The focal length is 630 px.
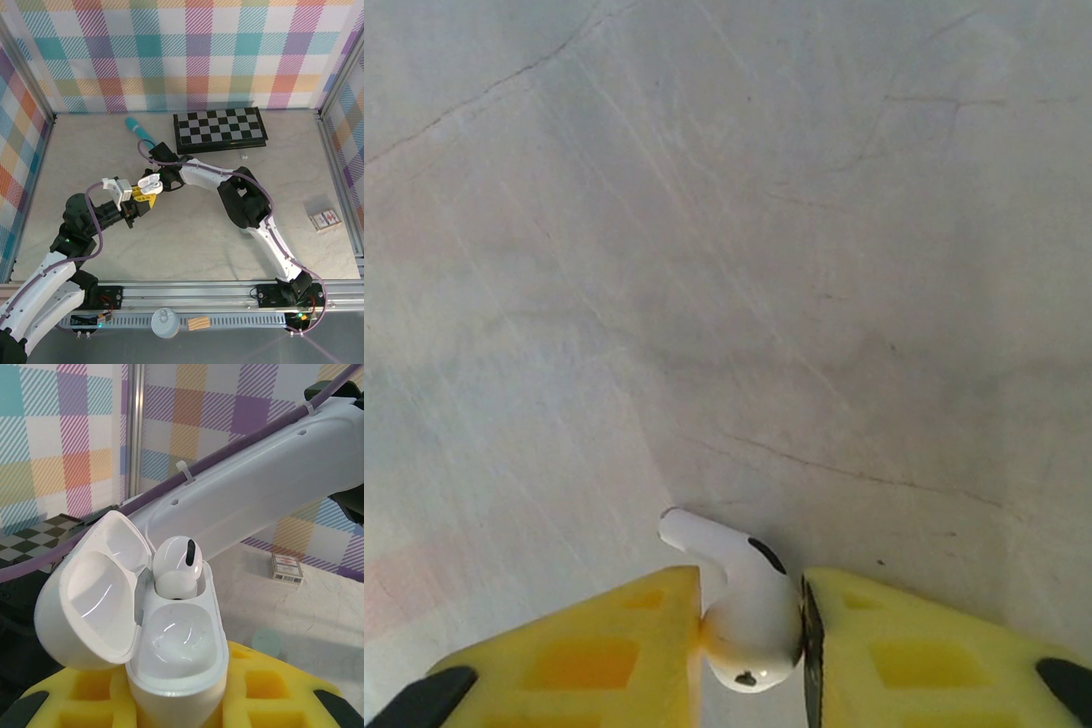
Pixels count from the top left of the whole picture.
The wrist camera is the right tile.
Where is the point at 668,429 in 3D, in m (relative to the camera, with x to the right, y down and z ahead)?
(-0.010, 0.011, 0.107)

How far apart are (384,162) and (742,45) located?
0.389 feet

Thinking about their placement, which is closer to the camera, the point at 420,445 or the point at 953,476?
the point at 953,476

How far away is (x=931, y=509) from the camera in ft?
0.254

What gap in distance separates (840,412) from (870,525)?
16mm

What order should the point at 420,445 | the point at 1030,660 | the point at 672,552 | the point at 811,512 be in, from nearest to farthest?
the point at 1030,660 < the point at 811,512 < the point at 672,552 < the point at 420,445

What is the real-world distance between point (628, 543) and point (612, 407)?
2.8cm

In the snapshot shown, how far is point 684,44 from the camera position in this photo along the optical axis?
0.288 ft

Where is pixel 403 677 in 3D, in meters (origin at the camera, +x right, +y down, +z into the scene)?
(-0.125, 0.121, 0.243)

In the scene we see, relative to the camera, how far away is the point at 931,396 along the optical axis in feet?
0.243

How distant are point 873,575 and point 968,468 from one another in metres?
0.022

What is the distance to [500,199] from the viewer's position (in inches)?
5.02

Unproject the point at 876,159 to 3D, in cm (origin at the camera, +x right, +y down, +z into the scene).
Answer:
(1.7, -2.4, 7.3)

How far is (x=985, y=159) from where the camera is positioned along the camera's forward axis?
6.5cm

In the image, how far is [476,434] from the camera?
0.157 meters

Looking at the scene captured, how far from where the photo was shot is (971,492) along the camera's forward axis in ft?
0.241

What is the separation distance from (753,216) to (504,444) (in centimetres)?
9.2

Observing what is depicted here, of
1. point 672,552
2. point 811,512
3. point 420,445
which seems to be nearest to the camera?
point 811,512

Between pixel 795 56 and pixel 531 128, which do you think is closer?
pixel 795 56

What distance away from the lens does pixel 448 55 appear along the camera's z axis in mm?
130

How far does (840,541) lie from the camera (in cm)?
8.8

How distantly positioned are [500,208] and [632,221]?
41 mm
